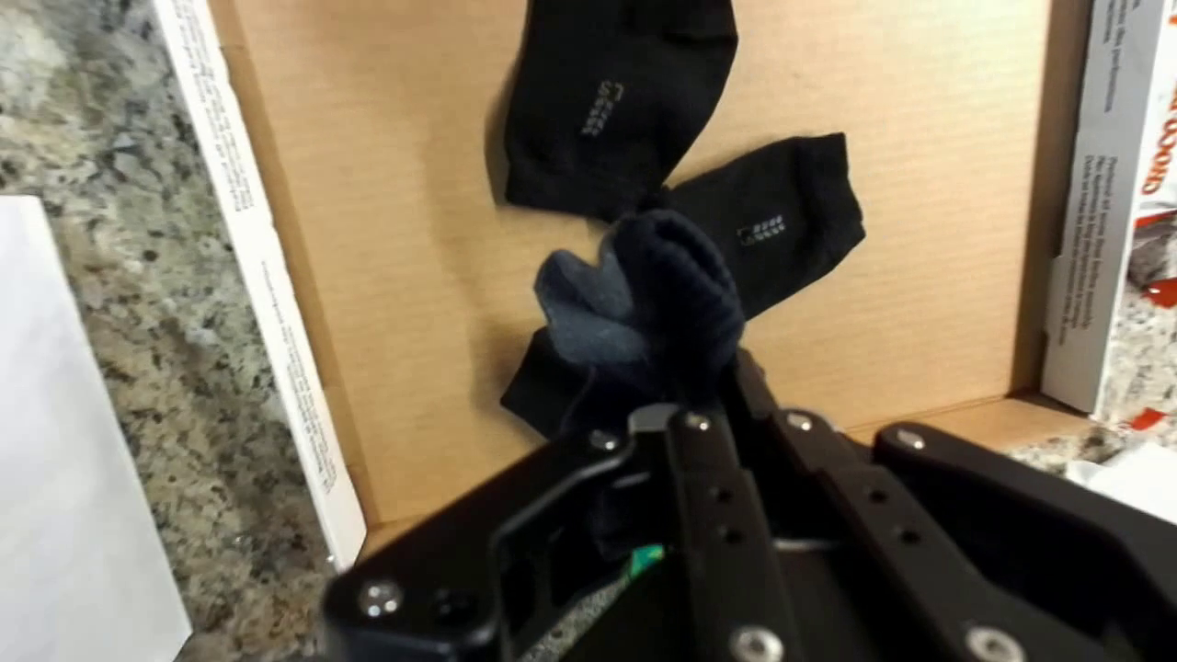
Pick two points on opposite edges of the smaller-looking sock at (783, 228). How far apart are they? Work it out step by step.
Actual span ≈ 7.1 cm
Edges: (743, 156), (813, 281)
Apparent span = √((813 - 743)² + (281 - 156)²) = 143 px
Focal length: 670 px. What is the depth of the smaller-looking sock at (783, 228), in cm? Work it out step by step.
Distance = focal length × actual span / apparent span = 670 × 7.1 / 143 = 33.3 cm
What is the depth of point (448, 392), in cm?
33.5
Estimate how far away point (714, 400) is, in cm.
14.5
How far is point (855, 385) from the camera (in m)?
0.369
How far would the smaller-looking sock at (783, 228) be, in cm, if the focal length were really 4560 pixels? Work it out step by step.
Distance = focal length × actual span / apparent span = 4560 × 7.1 / 143 = 226.4 cm
